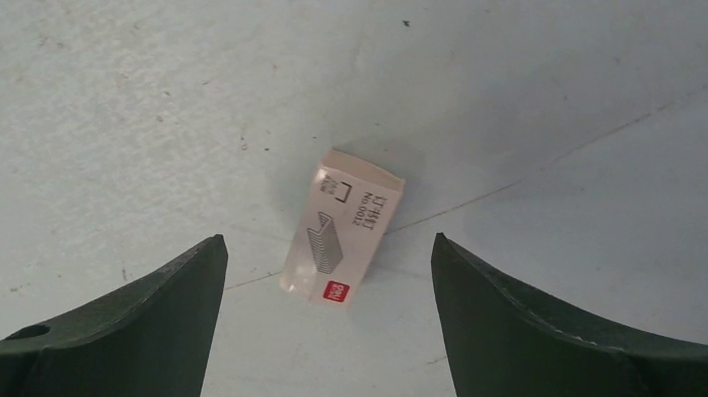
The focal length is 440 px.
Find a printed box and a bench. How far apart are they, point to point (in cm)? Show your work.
Printed box: pixel (345, 227), depth ≈ 15.3 cm
Bench: pixel (100, 104), depth ≈ 16.6 cm
Offset in the image plane ≈ 10.3 cm
Depth offset = 16.6 − 15.3 = 1.3 cm
Straight-line distance = √(offset in the image plane² + depth offset²) = √(10.3² + 1.3²) = 10.4 cm
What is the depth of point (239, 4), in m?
0.146
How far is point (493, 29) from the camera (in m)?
0.141
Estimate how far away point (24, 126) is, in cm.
17.3
